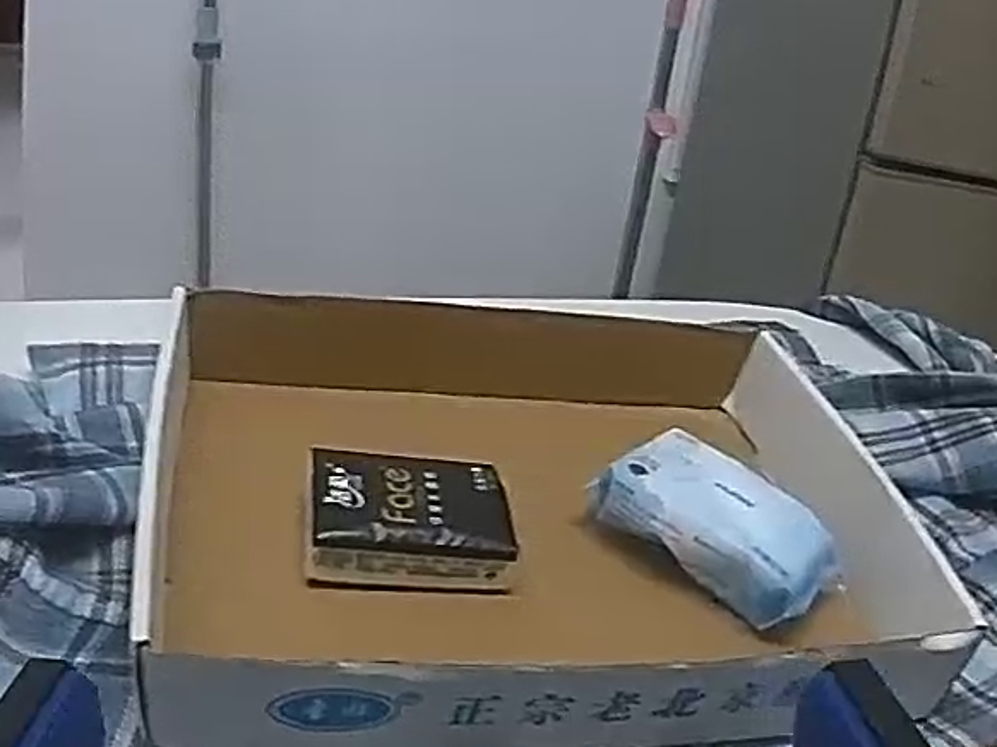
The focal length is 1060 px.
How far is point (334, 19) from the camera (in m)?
1.346
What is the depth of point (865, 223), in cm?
108.9
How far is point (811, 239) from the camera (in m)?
1.180
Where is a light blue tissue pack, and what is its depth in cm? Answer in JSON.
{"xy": [730, 528], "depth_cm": 32.9}
